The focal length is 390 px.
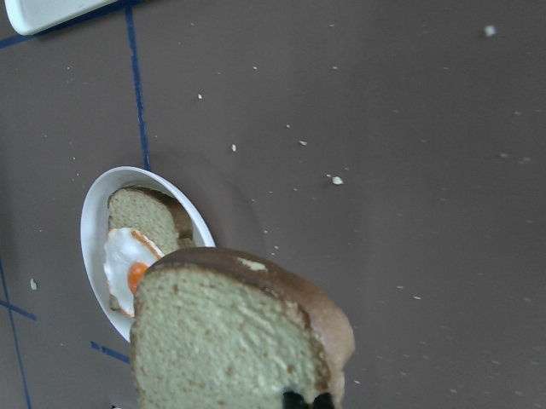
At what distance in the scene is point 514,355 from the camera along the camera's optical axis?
9.62 inches

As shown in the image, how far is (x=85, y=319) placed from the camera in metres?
0.53

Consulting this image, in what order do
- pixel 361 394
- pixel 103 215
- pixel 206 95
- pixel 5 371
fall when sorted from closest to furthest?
pixel 361 394 < pixel 206 95 < pixel 103 215 < pixel 5 371

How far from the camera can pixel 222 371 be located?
155 millimetres

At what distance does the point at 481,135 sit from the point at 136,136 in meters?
0.31

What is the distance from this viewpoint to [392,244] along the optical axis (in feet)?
0.90

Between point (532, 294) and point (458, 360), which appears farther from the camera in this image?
point (458, 360)

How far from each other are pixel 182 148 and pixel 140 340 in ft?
0.72

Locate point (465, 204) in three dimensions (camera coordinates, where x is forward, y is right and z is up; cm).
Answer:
(24.2, 11.8, -0.1)

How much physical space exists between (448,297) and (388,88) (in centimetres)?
14.3

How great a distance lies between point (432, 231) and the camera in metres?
0.26

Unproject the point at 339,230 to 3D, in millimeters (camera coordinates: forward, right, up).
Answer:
(293, 48, -20)

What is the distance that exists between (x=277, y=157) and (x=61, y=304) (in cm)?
43.0

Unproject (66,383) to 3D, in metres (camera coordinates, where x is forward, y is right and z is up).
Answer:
(0.600, -0.317, -0.275)

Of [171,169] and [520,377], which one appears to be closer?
[520,377]

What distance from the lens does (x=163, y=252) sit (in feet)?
1.22

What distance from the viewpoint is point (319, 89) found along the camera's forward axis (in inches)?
11.01

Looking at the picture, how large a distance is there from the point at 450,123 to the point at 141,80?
28.1cm

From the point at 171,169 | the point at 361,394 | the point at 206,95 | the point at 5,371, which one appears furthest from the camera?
the point at 5,371

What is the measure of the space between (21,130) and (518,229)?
56.8cm

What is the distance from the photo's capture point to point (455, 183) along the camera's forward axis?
0.24 m

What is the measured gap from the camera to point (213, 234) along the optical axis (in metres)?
0.37
